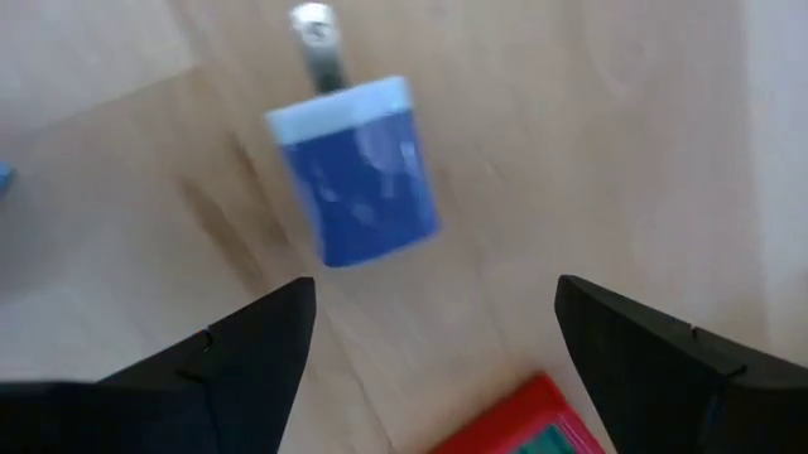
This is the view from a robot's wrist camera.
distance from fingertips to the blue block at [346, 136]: 5.0 cm.
